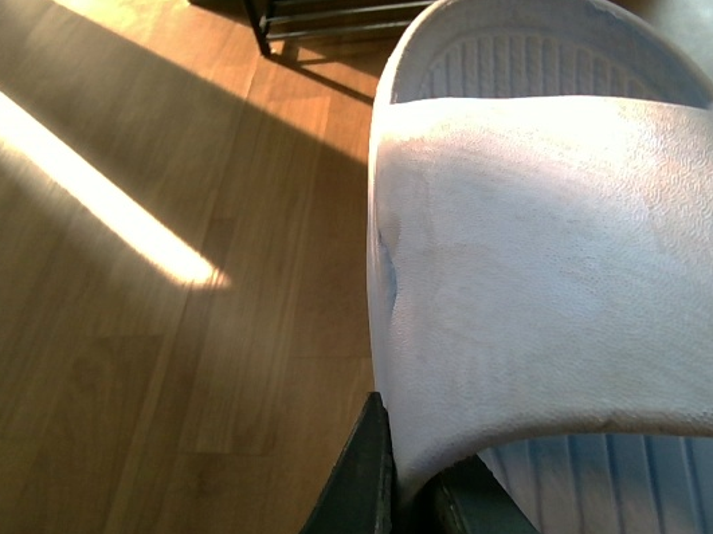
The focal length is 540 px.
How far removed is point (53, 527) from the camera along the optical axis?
1.698 ft

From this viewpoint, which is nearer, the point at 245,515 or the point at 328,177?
the point at 245,515

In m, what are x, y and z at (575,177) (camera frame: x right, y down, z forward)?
(0.040, -0.016, 0.097)

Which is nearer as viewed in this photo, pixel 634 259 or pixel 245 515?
pixel 634 259

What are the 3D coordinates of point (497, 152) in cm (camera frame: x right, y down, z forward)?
(2.7, -2.2, 10.3)

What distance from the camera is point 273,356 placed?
576mm

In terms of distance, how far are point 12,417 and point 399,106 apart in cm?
65.8

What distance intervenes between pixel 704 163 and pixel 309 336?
0.51 meters

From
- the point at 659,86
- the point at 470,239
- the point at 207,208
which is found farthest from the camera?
the point at 207,208

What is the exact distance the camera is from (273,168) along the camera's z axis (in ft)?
2.46

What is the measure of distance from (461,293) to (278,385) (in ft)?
1.64

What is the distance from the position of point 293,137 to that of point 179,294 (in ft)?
0.93

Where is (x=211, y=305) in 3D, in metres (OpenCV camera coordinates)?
(-0.173, 0.046, 0.639)

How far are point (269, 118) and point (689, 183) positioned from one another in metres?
0.77

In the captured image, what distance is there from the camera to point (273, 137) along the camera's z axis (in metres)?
0.79

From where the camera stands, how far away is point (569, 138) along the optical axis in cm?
10.5

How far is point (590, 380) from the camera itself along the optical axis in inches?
2.77

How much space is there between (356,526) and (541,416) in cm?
2.7

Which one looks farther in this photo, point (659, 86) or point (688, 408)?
point (659, 86)

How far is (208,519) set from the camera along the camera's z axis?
0.49 meters

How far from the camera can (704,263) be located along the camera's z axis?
8.4cm

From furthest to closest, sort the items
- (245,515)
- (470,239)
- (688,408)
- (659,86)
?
1. (245,515)
2. (659,86)
3. (470,239)
4. (688,408)

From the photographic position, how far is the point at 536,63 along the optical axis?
15.2 cm
